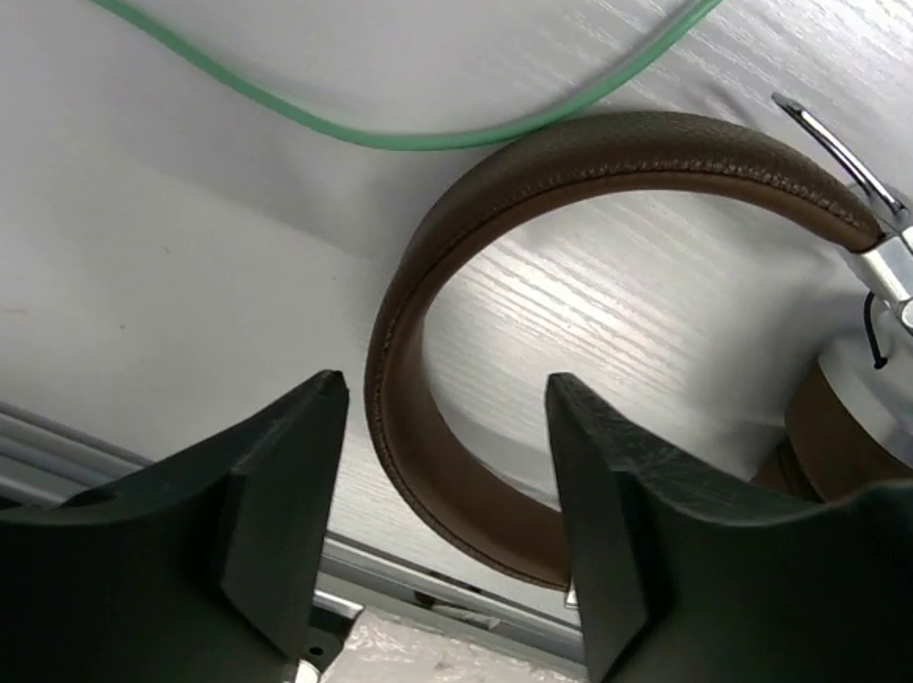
Input: I'm aiming for the dark brown headband: left or right from here?
Output: Right
Input: Estimate the left/right move needed to align the gripper with the headphones. (in centimetres)
Output: Right by 10.6 centimetres
